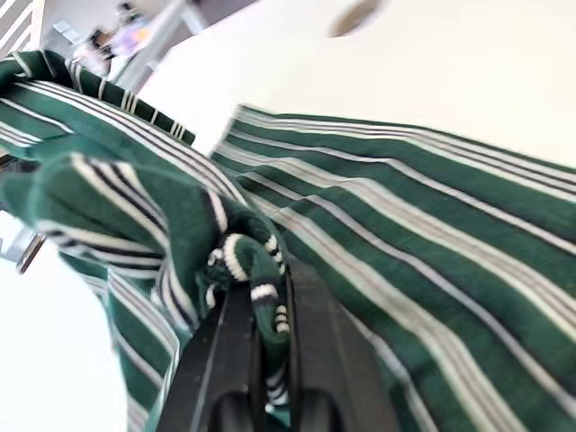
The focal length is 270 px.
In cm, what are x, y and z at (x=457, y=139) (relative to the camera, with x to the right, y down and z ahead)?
(9.2, -5.1, 14.6)

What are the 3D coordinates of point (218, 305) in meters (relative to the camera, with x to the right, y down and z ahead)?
(-0.017, 0.018, 0.068)

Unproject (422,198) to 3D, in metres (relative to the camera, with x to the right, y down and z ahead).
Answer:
(0.070, -0.019, 0.141)

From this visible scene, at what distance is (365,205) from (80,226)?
0.127m

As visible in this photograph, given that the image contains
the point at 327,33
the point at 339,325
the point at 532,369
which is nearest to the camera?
the point at 339,325

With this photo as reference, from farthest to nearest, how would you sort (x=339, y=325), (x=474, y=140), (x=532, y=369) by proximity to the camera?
(x=474, y=140) > (x=532, y=369) > (x=339, y=325)

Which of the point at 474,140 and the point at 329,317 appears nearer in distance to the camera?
the point at 329,317

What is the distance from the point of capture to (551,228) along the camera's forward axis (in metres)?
0.110

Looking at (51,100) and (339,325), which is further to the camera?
(51,100)

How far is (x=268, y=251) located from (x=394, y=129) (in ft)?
0.464

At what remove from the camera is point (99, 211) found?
0.070 metres

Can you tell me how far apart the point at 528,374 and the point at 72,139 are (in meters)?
0.209

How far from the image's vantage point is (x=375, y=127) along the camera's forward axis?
0.183 metres

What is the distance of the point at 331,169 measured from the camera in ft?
0.610

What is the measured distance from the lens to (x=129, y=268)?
7.8 centimetres

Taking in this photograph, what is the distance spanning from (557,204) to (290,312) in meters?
0.125

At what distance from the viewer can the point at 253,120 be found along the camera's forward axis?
28.6cm

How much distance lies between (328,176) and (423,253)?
83 mm

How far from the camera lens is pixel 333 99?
230mm

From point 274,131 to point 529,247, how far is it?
205 mm

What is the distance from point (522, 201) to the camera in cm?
11.9

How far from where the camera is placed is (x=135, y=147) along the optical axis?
0.393 feet
